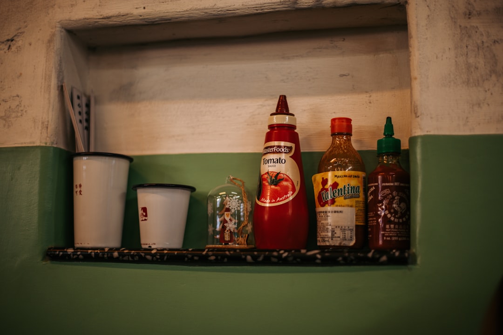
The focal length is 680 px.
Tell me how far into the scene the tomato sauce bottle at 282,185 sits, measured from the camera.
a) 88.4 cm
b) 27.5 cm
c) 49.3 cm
a
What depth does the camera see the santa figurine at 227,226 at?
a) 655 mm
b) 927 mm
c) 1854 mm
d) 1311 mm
b
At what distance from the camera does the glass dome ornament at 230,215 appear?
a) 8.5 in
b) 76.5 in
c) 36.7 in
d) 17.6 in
c
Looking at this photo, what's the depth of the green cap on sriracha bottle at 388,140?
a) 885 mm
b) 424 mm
a
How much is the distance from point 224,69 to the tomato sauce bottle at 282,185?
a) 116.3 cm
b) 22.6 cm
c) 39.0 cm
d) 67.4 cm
b
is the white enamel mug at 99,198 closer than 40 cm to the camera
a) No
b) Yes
a
